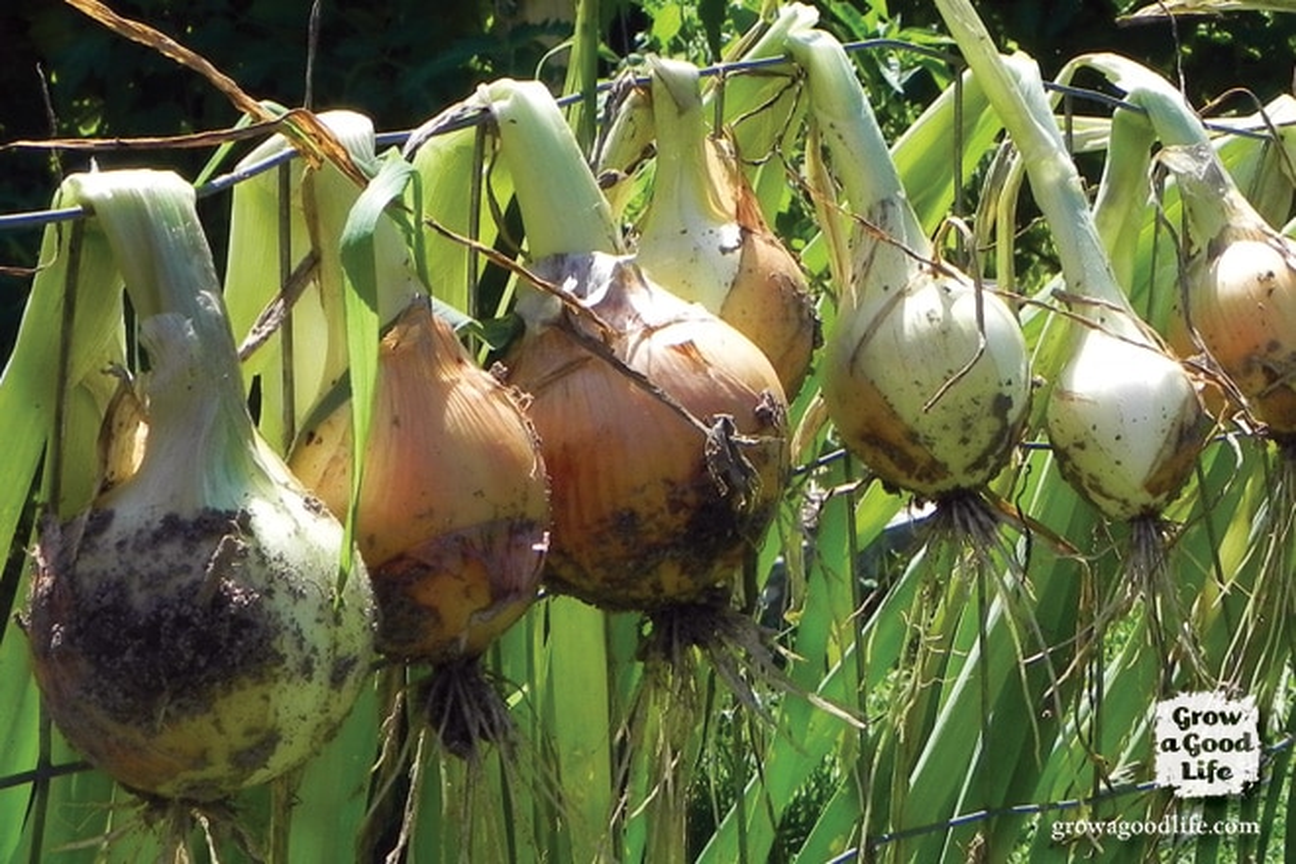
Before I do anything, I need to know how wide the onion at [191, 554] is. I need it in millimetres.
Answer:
89 millimeters
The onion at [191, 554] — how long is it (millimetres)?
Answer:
185 millimeters
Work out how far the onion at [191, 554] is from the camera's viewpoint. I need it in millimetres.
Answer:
792 millimeters
